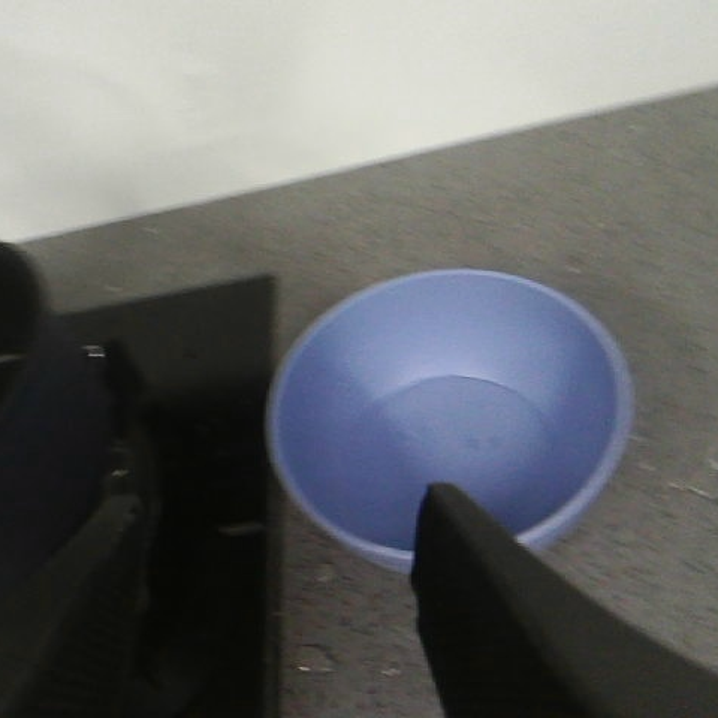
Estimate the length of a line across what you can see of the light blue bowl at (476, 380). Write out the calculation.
Real size ≈ 14.8 cm
Edge pixels: (270, 446), (630, 386)
Size in the image = sqrt((630 - 270)^2 + (446 - 386)^2) = 365 px
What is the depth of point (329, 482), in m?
0.346
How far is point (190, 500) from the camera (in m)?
0.394
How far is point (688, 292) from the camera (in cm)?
39.9
